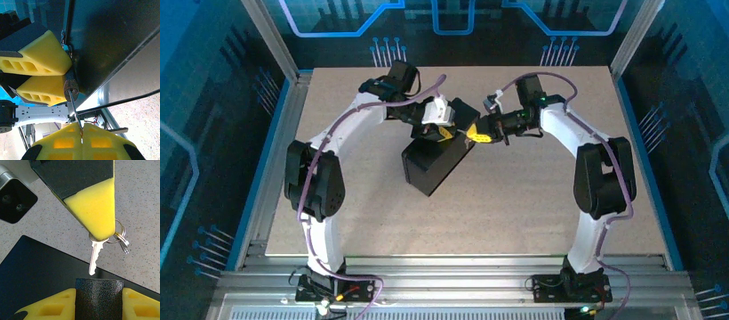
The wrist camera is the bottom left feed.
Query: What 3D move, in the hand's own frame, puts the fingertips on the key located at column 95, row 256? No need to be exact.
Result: 0.00 metres left; 0.02 metres up; 0.02 metres forward.
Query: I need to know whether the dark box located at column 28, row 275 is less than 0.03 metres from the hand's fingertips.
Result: No.
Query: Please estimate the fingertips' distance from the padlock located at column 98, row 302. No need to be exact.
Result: 0.01 metres.
